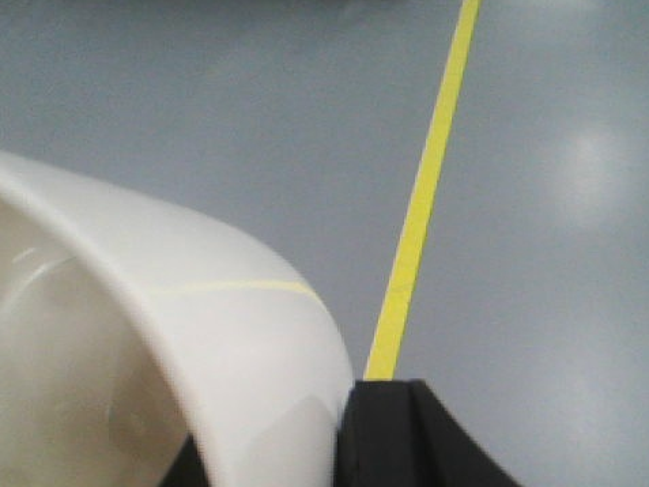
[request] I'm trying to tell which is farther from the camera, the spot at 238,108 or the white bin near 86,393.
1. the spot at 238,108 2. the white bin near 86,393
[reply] 1. the spot at 238,108
